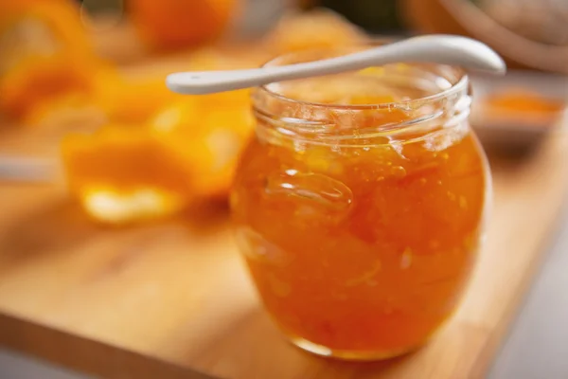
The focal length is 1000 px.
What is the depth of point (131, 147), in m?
0.399
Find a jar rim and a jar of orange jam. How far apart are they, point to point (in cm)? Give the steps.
Jar rim: at (374, 106), depth ≈ 28.9 cm
Jar of orange jam: at (362, 204), depth ≈ 28.9 cm
Gap across the image ≈ 2.8 cm
Depth gap = 28.9 − 28.9 = 0.0 cm
Distance = √(gap across the image² + depth gap²) = √(2.8² + 0.0²) = 2.8 cm
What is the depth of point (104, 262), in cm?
37.7
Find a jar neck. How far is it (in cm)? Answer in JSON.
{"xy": [361, 118], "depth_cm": 29.5}
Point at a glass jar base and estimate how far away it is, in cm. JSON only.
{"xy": [348, 352], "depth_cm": 31.0}
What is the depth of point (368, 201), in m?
0.289
